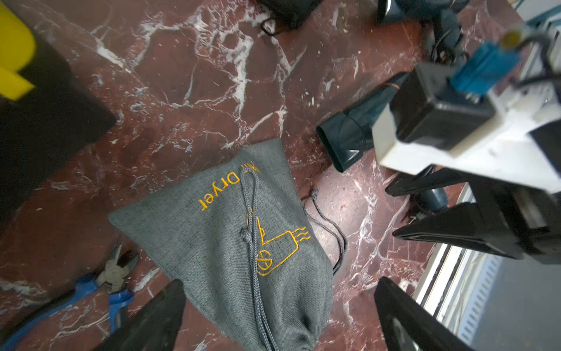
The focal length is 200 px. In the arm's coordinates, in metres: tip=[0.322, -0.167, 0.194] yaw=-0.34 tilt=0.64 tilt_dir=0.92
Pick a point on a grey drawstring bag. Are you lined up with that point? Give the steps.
Grey drawstring bag: pixel (223, 229)
Where the gripper would land if lowered straight down: (256, 242)
Error right in the picture ≈ -0.033 m
Error up in the picture ≈ 0.014 m
Picture right, in the arm's axes = (cos(yaw), sin(yaw)) = (cos(-0.34), sin(-0.34)) = (0.943, -0.333)
Picture up, in the arm's axes = (-sin(yaw), cos(yaw)) = (0.333, 0.943)
Move = error right × picture right + error up × picture up = -0.033 × (0.943, -0.333) + 0.014 × (0.333, 0.943) = (-0.026, 0.024) m
New position = tip + move = (0.322, -0.167) + (-0.026, 0.024) = (0.296, -0.143) m
Length of the move = √((-0.026)² + 0.024²) = 0.035 m
Lined up (within 0.02 m)? 0.035 ≥ 0.02, so no
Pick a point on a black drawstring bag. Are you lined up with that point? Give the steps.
Black drawstring bag: pixel (291, 11)
Where the gripper would land if lowered straight down: (256, 242)
Error right in the picture ≈ 0.048 m
Error up in the picture ≈ 0.291 m
Picture right, in the arm's axes = (cos(yaw), sin(yaw)) = (cos(-0.34), sin(-0.34)) = (0.943, -0.333)
Picture up, in the arm's axes = (-sin(yaw), cos(yaw)) = (0.333, 0.943)
Move = error right × picture right + error up × picture up = 0.048 × (0.943, -0.333) + 0.291 × (0.333, 0.943) = (0.142, 0.258) m
New position = tip + move = (0.322, -0.167) + (0.142, 0.258) = (0.464, 0.091) m
Length of the move = √(0.142² + 0.258²) = 0.294 m
Lined up (within 0.02 m)? 0.294 ≥ 0.02, so no
